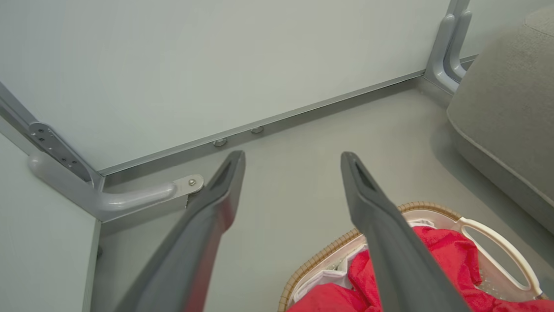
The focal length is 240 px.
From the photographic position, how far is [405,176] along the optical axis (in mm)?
551

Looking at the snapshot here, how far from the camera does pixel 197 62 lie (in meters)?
0.464

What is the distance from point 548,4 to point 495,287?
0.962 meters

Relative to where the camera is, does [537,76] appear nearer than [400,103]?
Yes

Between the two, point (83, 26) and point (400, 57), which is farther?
point (400, 57)

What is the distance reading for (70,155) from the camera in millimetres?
495

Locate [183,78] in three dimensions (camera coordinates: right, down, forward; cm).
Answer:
(-18.4, -15.5, 47.6)

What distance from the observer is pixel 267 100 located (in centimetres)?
58.2

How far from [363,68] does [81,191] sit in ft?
2.190

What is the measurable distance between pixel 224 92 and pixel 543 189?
611mm

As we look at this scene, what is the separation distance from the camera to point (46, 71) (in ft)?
1.267

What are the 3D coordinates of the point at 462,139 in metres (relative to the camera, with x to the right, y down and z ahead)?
(0.386, -0.035, 0.476)

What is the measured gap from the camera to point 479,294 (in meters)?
0.279

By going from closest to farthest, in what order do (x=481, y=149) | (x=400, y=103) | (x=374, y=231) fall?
(x=374, y=231) → (x=481, y=149) → (x=400, y=103)

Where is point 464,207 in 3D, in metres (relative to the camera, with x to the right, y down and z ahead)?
(0.395, 0.110, 0.486)

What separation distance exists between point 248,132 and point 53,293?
514 mm

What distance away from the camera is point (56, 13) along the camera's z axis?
0.338 meters

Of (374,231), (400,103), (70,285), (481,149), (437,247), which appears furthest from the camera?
(400,103)

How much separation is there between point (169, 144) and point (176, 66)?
0.645ft

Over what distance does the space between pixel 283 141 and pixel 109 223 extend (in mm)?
461

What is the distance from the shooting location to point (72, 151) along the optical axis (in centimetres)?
49.6

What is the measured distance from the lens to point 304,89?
0.597m
